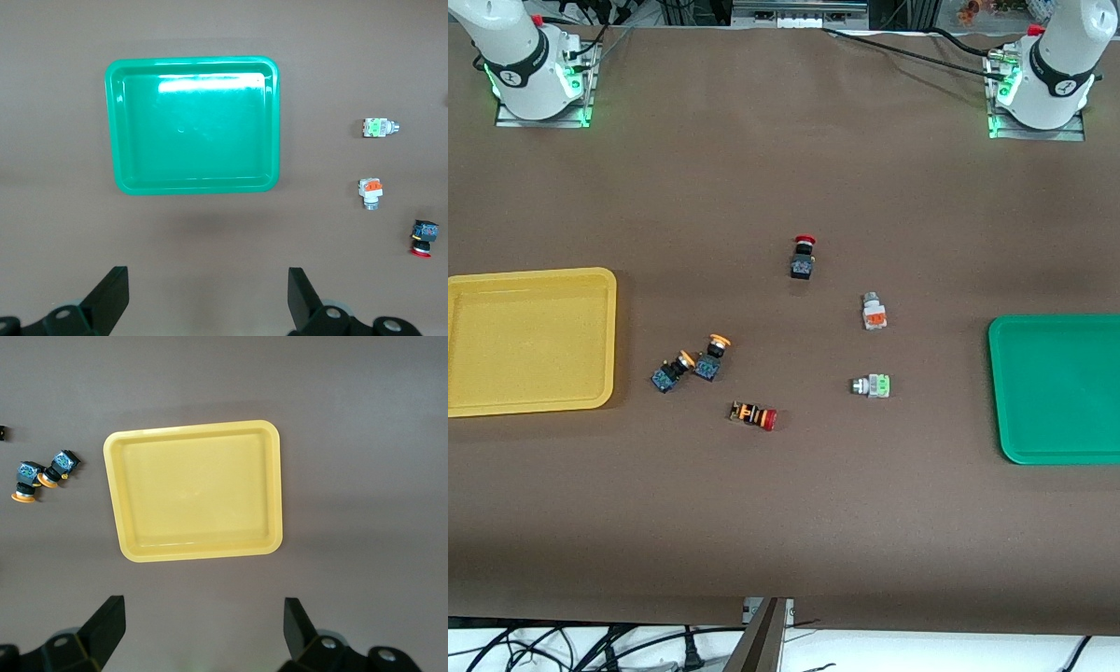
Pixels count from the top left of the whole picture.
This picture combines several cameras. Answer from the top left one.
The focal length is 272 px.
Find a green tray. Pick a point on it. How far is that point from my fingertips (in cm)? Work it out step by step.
Where the fingertips would meet: pixel (209, 273), depth ≈ 16.4 cm
Green tray: pixel (192, 126), depth ≈ 55.6 cm
Ahead = object depth − fingertip depth = 55.6 − 16.4 = 39.2 cm
Right of the fingertips ≈ -5.9 cm
Down from the fingertips ≈ -15.4 cm
Total distance = √(ahead² + right² + down²) = √(39.2² + (-5.9)² + (-15.4)²) = 42.5 cm
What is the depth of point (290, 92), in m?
0.54
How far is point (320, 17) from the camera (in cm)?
51.4
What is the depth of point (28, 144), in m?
0.56
